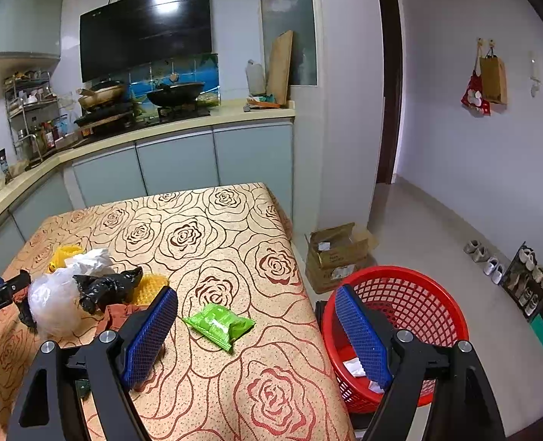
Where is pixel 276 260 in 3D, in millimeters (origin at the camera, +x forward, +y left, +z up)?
(326, -7, -56)

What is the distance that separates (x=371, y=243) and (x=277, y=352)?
0.958 metres

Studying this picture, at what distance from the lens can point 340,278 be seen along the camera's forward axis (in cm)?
108.6

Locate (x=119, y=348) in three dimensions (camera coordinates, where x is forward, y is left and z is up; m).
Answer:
(0.060, 0.052, -0.045)

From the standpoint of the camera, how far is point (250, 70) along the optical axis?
1295mm

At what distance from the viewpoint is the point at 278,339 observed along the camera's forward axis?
8.78 inches

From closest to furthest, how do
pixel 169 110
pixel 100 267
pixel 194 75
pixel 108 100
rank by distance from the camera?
pixel 100 267 < pixel 108 100 < pixel 169 110 < pixel 194 75

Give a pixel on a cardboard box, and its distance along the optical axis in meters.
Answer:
(339, 252), 1.009 meters

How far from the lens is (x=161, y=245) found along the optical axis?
0.358 meters

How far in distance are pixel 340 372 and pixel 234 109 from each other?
123.3cm

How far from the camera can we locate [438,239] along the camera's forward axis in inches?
55.46

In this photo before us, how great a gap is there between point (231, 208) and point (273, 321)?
0.864 ft

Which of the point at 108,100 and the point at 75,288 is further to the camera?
the point at 108,100

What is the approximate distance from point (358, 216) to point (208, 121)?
2.773 feet

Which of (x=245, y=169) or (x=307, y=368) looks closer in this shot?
(x=307, y=368)

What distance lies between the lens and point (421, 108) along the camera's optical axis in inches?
63.74

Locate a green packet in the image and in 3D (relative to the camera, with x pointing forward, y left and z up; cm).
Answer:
(221,325), at (21.3, 4.9, -10.4)

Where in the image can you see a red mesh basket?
[411, 302]

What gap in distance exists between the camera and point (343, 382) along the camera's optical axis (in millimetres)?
183

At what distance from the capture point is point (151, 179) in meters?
0.992
